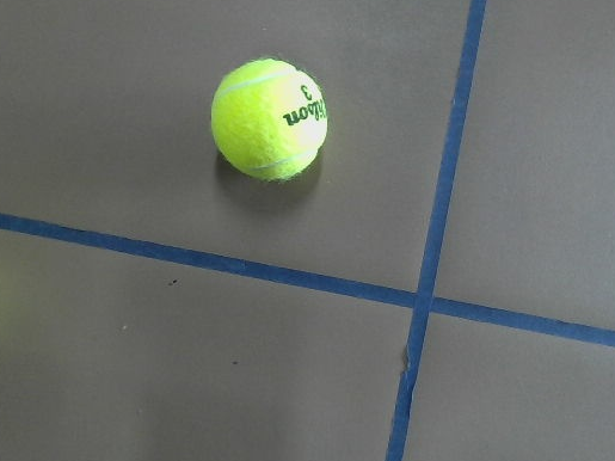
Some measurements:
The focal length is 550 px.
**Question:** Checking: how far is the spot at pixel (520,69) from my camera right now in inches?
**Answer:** 14.2

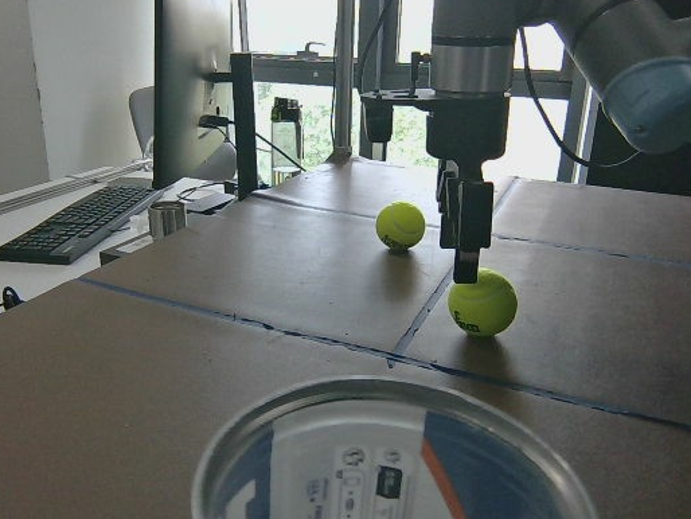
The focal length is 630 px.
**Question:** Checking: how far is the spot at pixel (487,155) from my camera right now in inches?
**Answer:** 21.9

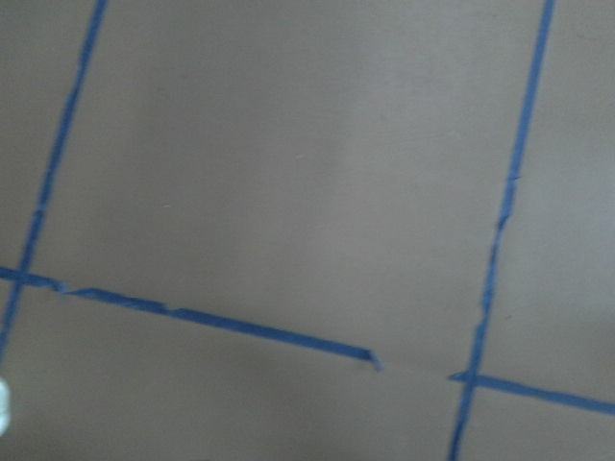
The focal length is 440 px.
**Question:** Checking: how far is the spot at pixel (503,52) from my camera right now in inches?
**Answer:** 16.0

